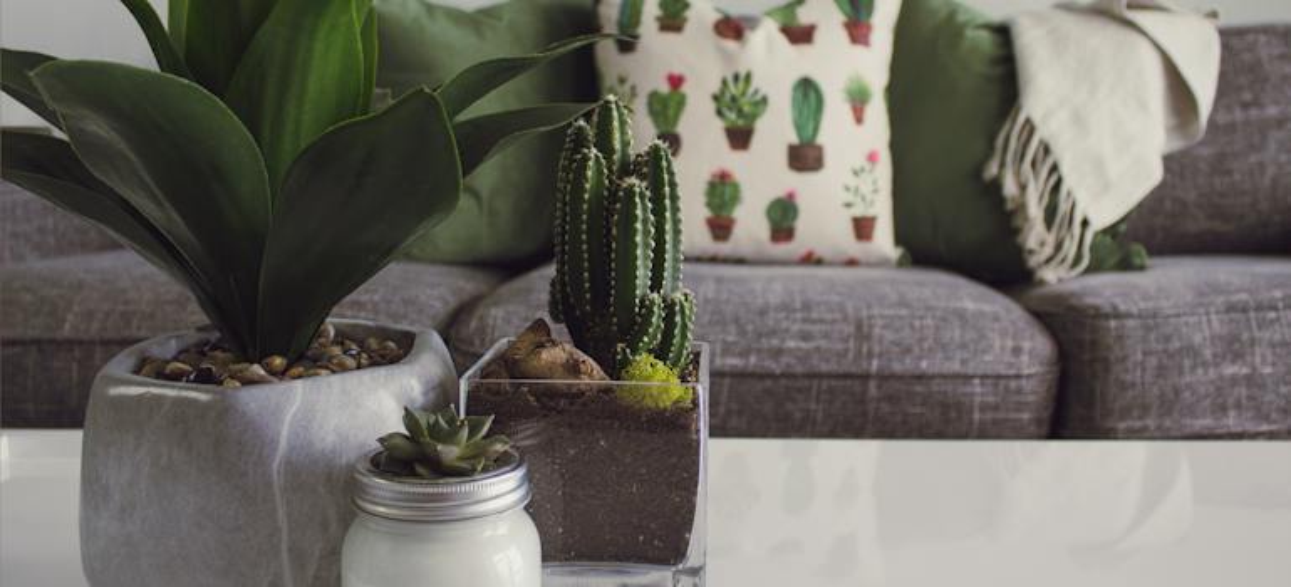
**Let me know the depth of the white jar lid. Answer in meters.**
It's roughly 0.801 m from the lens.

**Checking: how far is the tall green cactus at column 621, row 247 from the white jar lid at column 441, row 492 in meters?**
Close to 0.188 m.

**The tall green cactus at column 621, row 247 is less than 0.4 m from camera, true?**
No

**Compute the depth of the plant leaf at column 173, row 168 in camera coordinates. Answer in meters.**
The camera is 0.820 m from the plant leaf at column 173, row 168.

**Where along the depth axis is the spot at column 243, row 311, counting from the camera in meters?**
Looks like 0.878 m.

**Where along the depth axis is the spot at column 624, row 282, counting from the camera in meters?**
It's about 0.943 m away.

**Camera-to-spot at column 342, row 88 range in meters?**
Roughly 0.860 m.

**Based on this photo, what's the distance between the plant leaf at column 173, row 168 and the spot at column 319, row 250 in meters?**
About 0.072 m, straight-line.

